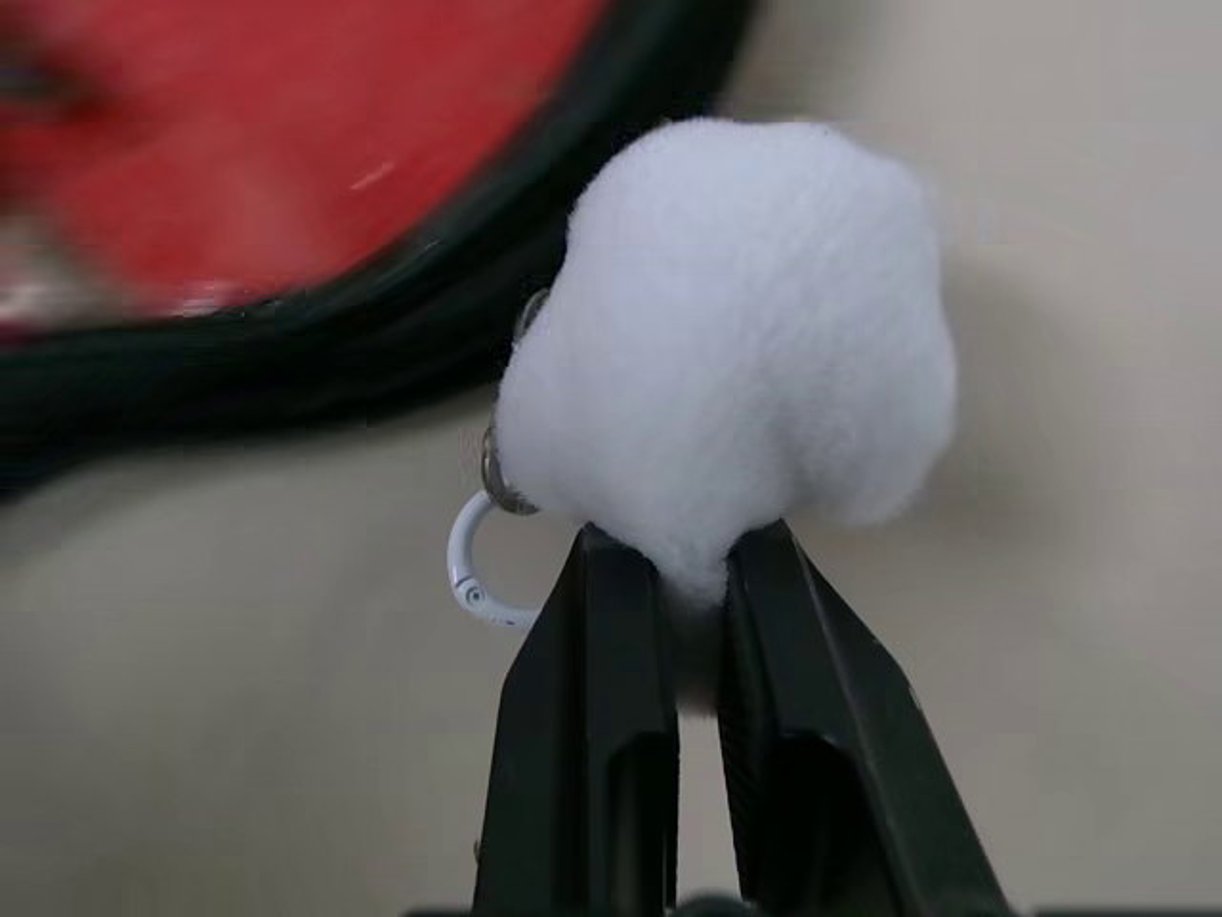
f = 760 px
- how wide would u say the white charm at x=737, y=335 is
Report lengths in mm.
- Close to 45 mm.
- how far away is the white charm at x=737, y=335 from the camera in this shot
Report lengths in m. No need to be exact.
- The depth is 0.07 m.
